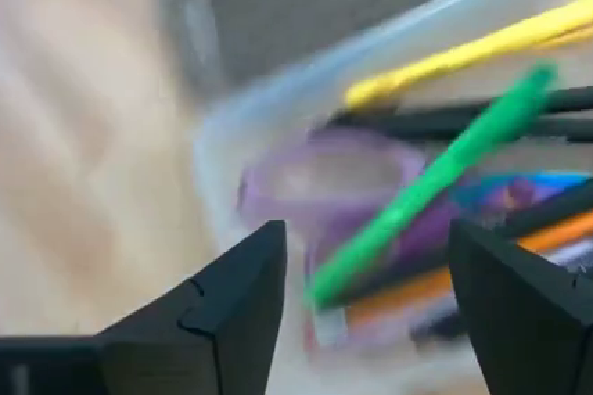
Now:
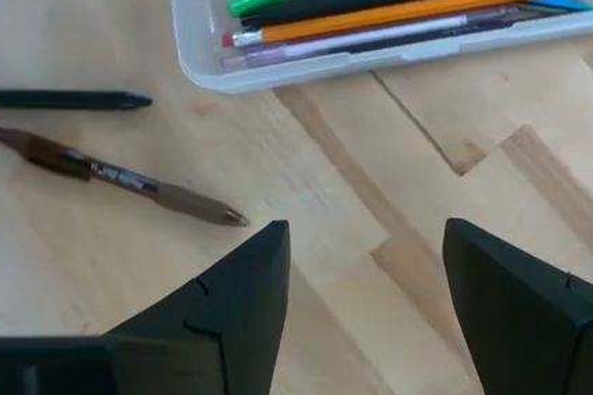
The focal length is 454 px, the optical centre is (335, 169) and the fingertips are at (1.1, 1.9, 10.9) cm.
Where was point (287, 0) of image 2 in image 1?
[365, 273]
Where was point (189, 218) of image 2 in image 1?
out of view
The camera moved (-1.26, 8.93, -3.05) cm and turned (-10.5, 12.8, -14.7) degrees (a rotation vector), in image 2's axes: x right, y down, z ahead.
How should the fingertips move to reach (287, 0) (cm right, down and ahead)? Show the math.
Match in image 1: (365, 273)
Lens distortion: small
With the camera's turn undone = (365, 273) rotated by (10.5, -12.8, 14.7) degrees = (248, 181)
Disparity in y = 181 − 0 = 181 px
Pixels from centre = 181 − 169 = 12 px
Depth = (focal length × move down − pixels from centre × move ahead) / disparity = (454 × 8.93 − 12 × (-3.05)) / 181 = (4054.22 − (-36.6)) / 181 = 4090.82 / 181 = 22.6 cm
Right of the camera = (x − centre x) × depth / focal length = (287 − 335) × 22.6 / 454 = -2.4 cm
Down from the camera = (y − centre y) × depth / focal length = (0 − 169) × 22.6 / 454 = -8.4 cm
From the fingertips = (right, down, depth) − fingertips = (-2.4, -8.4, 22.6) − (1.1, 1.9, 10.9) = (-3.5, -10.3, 11.7) cm
Between the fingers? no
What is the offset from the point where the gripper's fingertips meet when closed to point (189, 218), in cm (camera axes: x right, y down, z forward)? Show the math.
Match in image 1: out of view, so can't triangulate
Depth by eye ≈ 22.1 cm
Right of the camera = (x − centre x) × depth / focal length = (189 − 335) × 22.1 / 454 = -7.1 cm
Down from the camera = (y − centre y) × depth / focal length = (218 − 169) × 22.1 / 454 = 2.4 cm
From the fingertips = (right, down, depth) − fingertips = (-7.1, 2.4, 22.1) − (1.1, 1.9, 10.9) = (-8.2, 0.5, 11.2) cm
Between the fingers? no
